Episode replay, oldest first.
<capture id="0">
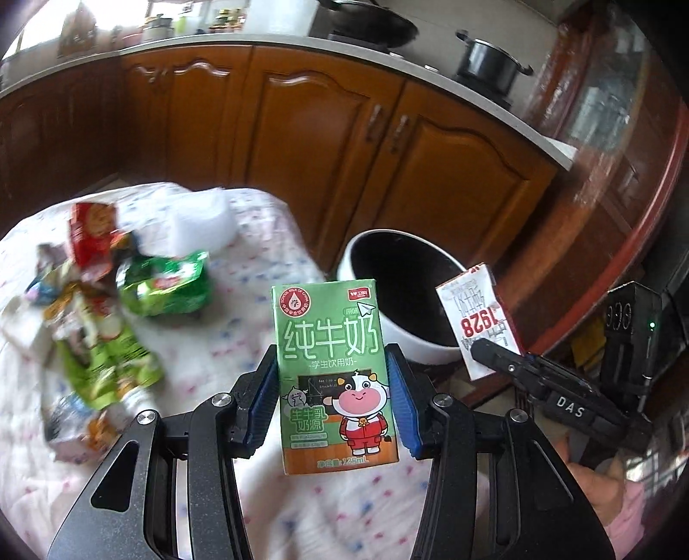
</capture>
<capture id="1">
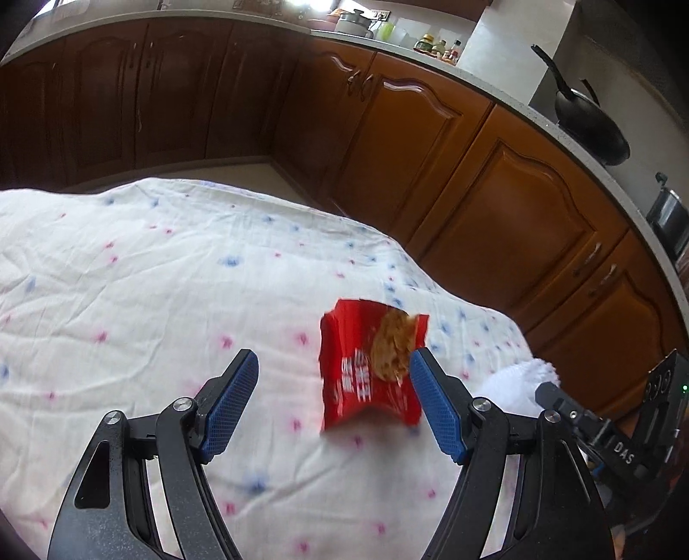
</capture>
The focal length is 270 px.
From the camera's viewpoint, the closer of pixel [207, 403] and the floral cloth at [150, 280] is pixel [207, 403].
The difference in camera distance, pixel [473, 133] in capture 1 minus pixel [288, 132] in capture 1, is -22 inches.
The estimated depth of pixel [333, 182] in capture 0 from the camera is 28 inches.
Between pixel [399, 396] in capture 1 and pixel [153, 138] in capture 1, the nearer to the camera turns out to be pixel [399, 396] in capture 1.
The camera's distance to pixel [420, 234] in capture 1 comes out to 30 inches.
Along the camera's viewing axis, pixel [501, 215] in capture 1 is 22 inches out.
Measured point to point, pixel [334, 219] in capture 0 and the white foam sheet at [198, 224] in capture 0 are 23 inches apart.
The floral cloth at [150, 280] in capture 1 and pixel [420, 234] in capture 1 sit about 29 inches from each other.
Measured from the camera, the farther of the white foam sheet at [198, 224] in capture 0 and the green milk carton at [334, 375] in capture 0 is the white foam sheet.
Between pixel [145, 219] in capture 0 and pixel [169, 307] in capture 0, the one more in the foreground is pixel [169, 307] in capture 0.
